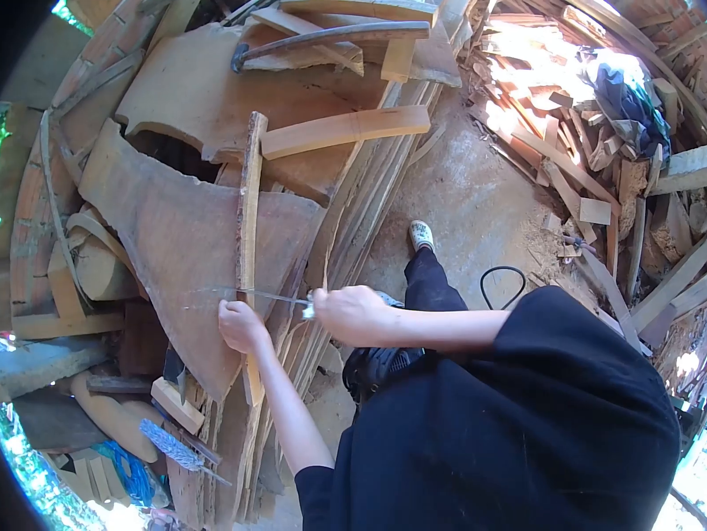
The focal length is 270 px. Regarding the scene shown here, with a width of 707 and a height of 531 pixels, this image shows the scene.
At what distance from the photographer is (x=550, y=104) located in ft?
3.20

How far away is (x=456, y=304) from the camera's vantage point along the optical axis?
0.59 metres

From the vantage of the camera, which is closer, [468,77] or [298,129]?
[298,129]

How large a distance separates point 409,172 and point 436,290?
0.79 m

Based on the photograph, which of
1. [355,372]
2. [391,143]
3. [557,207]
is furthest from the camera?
[557,207]

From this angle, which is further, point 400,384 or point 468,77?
point 468,77

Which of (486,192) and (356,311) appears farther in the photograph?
(486,192)

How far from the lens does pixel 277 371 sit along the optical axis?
0.37 m

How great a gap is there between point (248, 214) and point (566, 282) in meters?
1.58

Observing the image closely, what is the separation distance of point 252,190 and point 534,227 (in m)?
1.38

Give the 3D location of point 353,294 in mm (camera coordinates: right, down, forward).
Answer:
(0, 33, 318)

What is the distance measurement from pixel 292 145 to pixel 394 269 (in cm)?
93.6

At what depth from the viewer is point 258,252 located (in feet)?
1.48

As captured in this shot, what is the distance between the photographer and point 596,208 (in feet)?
3.30

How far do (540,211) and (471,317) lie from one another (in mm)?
1336

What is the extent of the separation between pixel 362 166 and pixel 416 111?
21.5 centimetres

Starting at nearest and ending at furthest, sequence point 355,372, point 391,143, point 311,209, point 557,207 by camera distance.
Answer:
point 355,372, point 311,209, point 391,143, point 557,207

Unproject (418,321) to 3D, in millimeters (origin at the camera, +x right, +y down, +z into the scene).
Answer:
(67, 58, 272)

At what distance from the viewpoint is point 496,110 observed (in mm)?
1194

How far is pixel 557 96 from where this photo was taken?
95.8 centimetres

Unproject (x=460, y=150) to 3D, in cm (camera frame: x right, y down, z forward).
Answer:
(54.5, -60.5, 125.0)

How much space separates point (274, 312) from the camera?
1.983 ft

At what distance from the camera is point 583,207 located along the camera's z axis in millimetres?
1050
